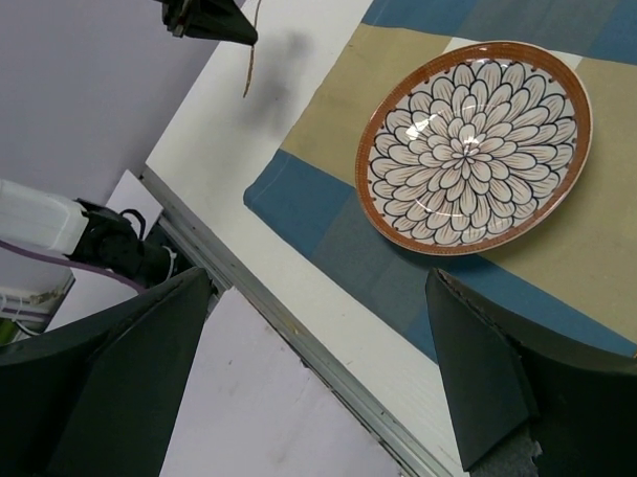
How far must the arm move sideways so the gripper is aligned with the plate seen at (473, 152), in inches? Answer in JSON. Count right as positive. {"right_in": 5.2}
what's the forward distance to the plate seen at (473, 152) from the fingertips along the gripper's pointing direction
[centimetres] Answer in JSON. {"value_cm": 21.4}
